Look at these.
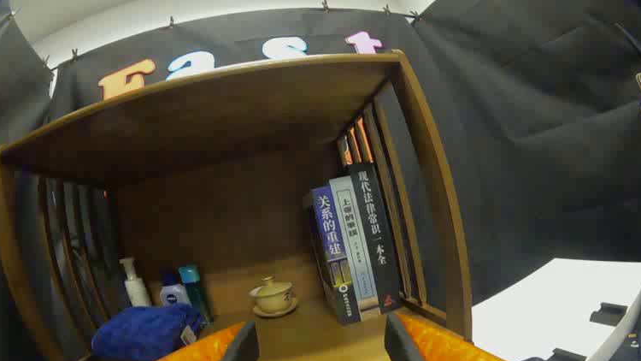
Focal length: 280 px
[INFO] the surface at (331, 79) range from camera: 33.8 centimetres
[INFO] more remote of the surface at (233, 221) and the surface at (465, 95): The surface at (465, 95)
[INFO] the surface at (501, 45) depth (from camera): 97.6 centimetres
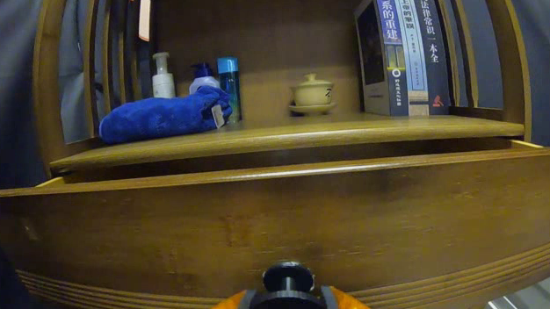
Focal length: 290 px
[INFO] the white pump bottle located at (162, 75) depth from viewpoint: 56.2 centimetres
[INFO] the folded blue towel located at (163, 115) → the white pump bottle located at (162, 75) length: 24.7 centimetres
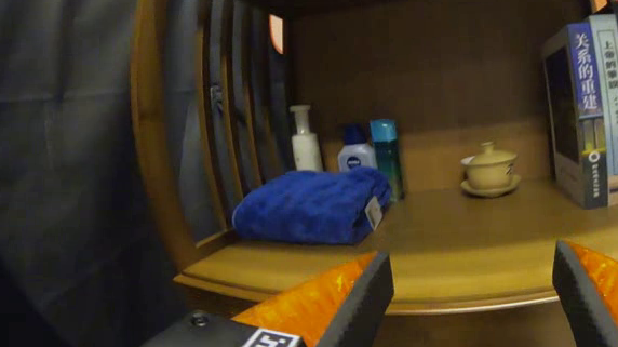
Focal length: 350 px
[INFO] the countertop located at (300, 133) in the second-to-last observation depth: 25.8 centimetres
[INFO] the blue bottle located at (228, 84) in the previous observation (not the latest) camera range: 56.0 centimetres
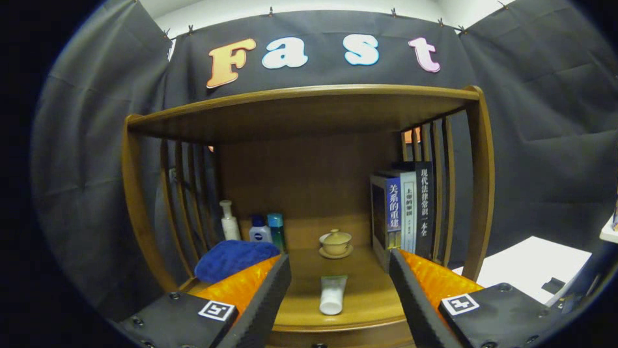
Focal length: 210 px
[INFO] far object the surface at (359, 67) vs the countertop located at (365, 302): The surface at (359, 67)
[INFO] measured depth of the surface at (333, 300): 30.1 centimetres
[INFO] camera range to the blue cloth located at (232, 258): 44.6 centimetres
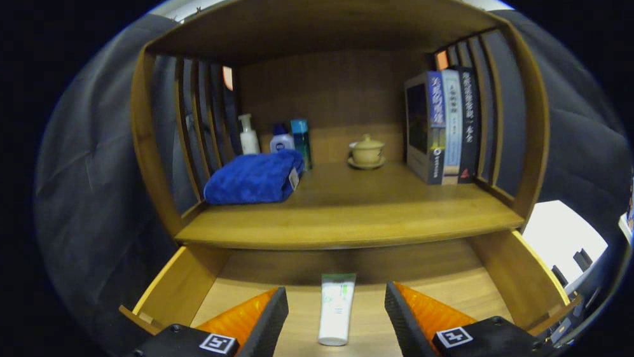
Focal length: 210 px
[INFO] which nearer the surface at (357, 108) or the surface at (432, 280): The surface at (432, 280)
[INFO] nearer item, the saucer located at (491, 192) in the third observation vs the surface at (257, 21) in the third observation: The saucer located at (491, 192) in the third observation
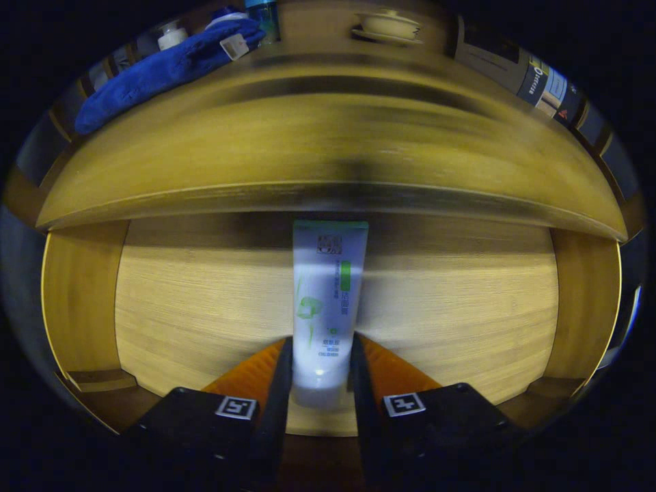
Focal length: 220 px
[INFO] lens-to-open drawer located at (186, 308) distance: 15.5 centimetres
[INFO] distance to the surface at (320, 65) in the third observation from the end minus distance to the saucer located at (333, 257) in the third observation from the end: 32.3 centimetres
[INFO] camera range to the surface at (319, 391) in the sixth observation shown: 11.9 centimetres
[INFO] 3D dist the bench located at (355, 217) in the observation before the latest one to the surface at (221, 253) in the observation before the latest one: 27.2 centimetres
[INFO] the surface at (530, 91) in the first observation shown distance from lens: 90.9 centimetres
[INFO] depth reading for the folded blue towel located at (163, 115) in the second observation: 37.1 centimetres
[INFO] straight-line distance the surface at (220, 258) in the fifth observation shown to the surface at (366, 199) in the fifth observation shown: 30.4 centimetres
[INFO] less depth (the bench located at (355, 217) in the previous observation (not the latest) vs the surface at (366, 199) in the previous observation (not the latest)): The bench located at (355, 217) in the previous observation (not the latest)
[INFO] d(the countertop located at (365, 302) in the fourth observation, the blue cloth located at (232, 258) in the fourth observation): 31.2 centimetres
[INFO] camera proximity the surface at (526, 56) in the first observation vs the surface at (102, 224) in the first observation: The surface at (102, 224) in the first observation
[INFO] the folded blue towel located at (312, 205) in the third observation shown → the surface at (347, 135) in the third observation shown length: 21.5 centimetres
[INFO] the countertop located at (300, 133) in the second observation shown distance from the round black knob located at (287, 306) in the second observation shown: 18.0 centimetres
